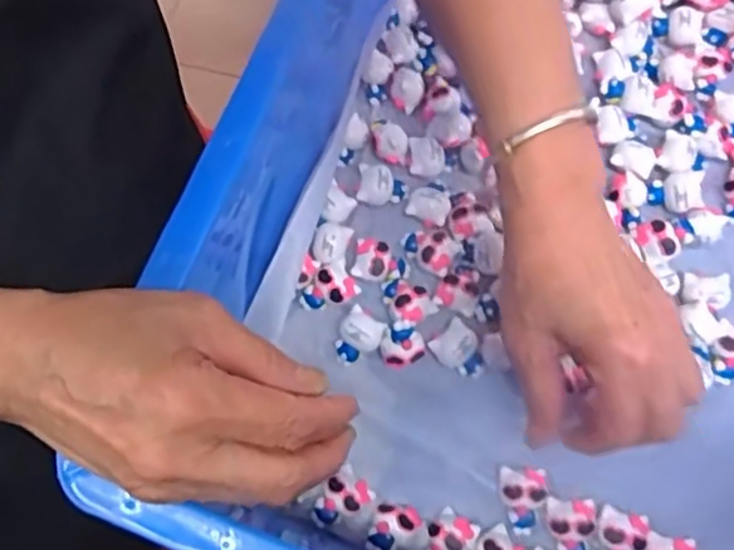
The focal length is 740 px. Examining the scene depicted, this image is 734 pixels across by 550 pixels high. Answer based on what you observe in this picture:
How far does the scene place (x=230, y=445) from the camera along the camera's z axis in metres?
0.257

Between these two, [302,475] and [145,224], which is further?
[145,224]

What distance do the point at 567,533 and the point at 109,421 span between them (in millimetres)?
265

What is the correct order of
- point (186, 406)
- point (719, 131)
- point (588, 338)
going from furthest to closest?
point (719, 131), point (588, 338), point (186, 406)

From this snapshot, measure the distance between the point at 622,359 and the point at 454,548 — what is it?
0.478 feet

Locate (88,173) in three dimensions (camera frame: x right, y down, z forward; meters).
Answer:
(-0.161, -0.059, 0.420)

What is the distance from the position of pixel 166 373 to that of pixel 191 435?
0.022m

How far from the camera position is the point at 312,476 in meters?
0.271

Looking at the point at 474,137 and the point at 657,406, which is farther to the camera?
the point at 474,137

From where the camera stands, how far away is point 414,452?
1.422 ft

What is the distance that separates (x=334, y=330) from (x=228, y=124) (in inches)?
6.36

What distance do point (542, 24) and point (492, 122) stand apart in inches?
1.85

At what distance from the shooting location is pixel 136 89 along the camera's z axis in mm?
439

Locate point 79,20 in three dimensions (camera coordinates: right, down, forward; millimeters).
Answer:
(-157, -139, 397)

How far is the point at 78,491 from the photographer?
288 mm

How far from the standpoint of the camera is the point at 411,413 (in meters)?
0.441

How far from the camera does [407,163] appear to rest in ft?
1.571

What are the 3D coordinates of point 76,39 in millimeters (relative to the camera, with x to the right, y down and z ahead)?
(-160, -129, 398)

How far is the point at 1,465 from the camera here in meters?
0.331

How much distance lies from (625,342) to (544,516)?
140mm

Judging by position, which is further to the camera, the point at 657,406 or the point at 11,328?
the point at 657,406

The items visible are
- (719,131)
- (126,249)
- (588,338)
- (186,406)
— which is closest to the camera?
(186,406)

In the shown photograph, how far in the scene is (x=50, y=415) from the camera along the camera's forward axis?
0.263 meters
